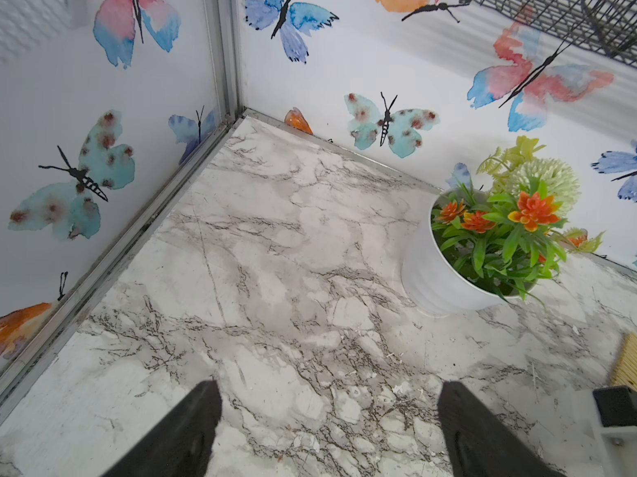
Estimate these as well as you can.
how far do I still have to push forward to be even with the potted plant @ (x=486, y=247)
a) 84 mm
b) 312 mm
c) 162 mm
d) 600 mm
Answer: c)
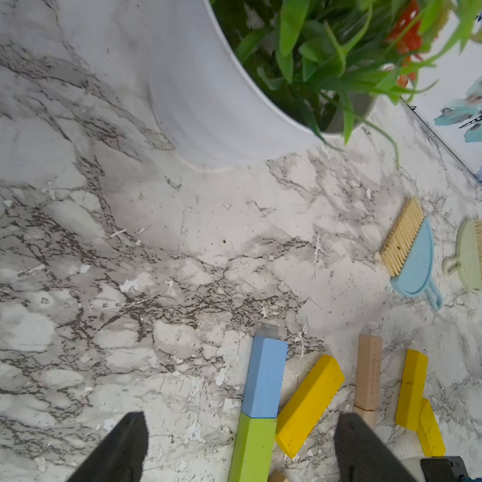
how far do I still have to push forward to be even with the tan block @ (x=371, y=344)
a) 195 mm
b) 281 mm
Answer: a)
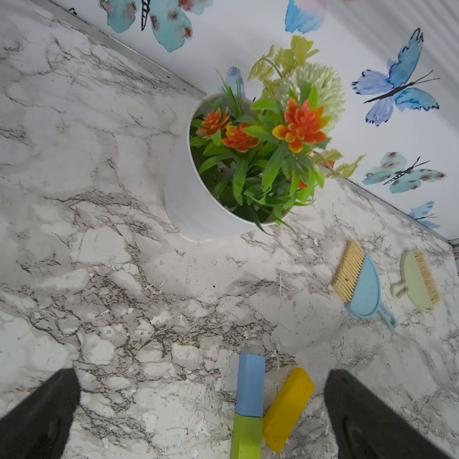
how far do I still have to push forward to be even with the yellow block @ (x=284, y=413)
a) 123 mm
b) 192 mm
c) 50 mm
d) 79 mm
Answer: a)
